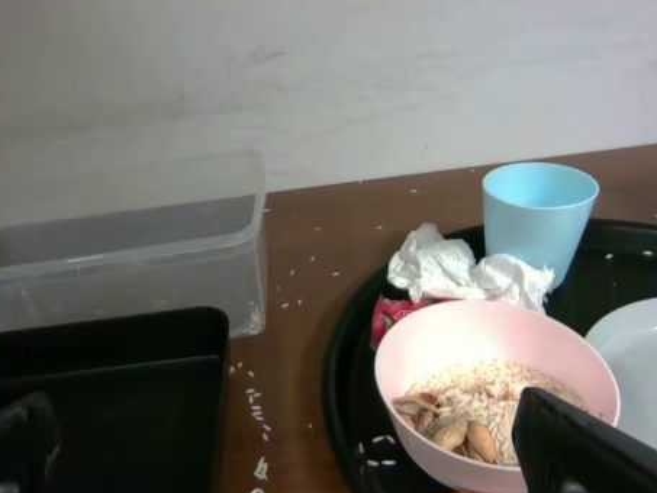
I need to know: is point column 366, row 284 over 85 cm from the camera? Yes or no? no
Is it the case that point column 459, row 422 is closer to the camera than point column 197, row 113? Yes or no? yes
Point column 38, row 41 is how far from the camera? Give it in centimetres. about 51.3 cm
What depth would a depth sensor at the camera report for point column 467, row 176? Give it in centimetres. about 60.6 cm
Range to point column 443, row 176? Give it in centimetres. about 61.4 cm
How far does the camera sit from point column 155, row 142? Give it in centimetres. about 58.5 cm
